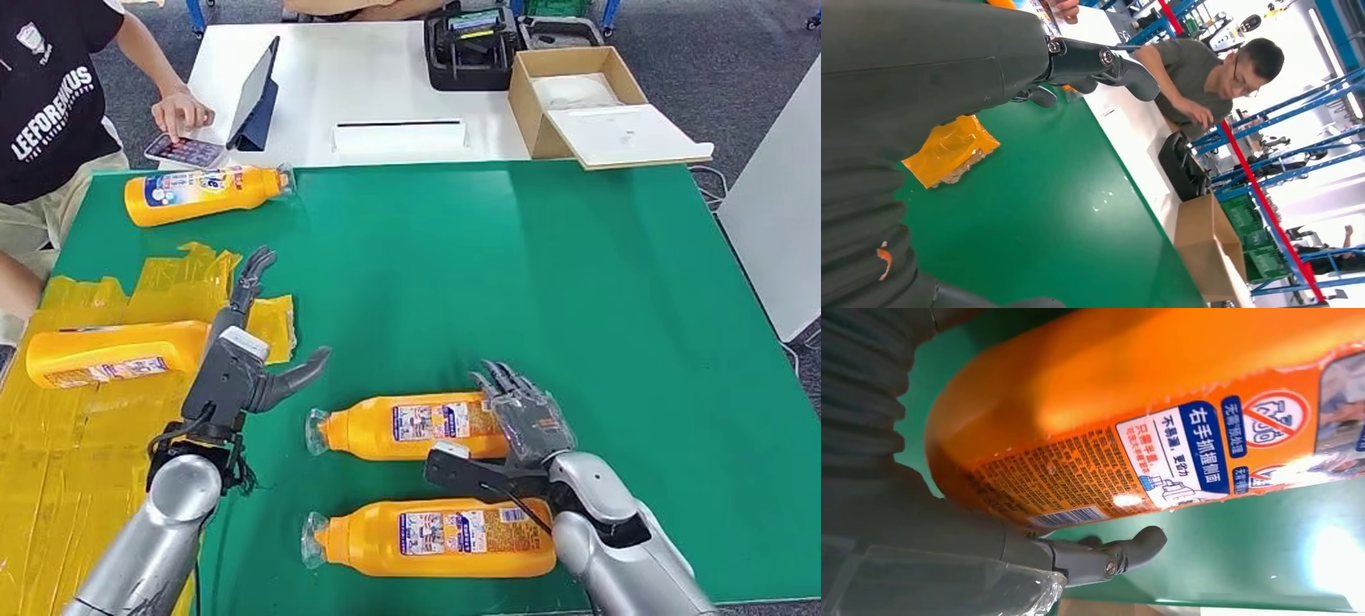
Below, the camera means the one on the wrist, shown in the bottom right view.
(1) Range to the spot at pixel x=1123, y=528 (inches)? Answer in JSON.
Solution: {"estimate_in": 11.7}
